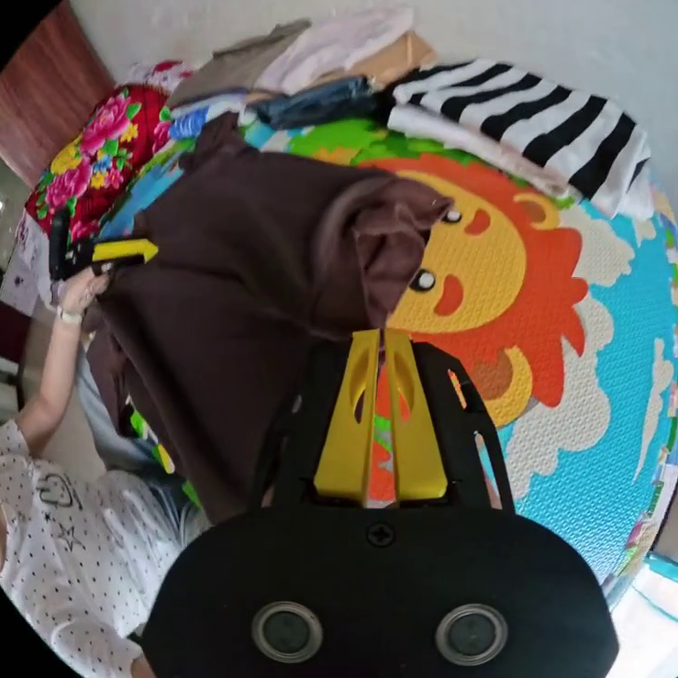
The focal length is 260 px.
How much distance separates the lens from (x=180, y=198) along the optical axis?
0.494 metres

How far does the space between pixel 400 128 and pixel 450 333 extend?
0.382 metres

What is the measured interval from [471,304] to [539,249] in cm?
13.7

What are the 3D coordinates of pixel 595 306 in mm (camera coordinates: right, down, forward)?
(314, -40, 214)

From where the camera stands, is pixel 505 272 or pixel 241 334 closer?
pixel 505 272

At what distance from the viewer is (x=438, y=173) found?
0.343 metres

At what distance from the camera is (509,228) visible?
0.916 feet

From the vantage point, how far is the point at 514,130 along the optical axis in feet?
0.762

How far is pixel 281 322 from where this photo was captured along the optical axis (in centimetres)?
32.3

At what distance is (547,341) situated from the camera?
0.226 m

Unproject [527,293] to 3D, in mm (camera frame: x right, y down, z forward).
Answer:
(221, -55, 248)

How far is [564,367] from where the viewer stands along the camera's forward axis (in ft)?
0.692

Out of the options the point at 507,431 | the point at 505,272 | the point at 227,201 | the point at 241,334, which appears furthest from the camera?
the point at 227,201

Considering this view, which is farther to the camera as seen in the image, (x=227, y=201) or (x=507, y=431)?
(x=227, y=201)

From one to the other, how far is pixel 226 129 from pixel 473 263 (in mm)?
701

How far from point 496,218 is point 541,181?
4.81 inches

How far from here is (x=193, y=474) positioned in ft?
0.965

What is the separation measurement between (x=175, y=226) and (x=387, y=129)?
1.553ft

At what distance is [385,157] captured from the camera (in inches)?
15.11

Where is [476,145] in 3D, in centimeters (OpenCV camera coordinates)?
(20.7, -31.0, 30.0)

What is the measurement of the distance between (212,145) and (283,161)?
0.944 feet

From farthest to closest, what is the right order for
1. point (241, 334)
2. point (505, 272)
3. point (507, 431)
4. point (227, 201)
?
point (227, 201) → point (241, 334) → point (505, 272) → point (507, 431)

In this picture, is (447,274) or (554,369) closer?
(554,369)
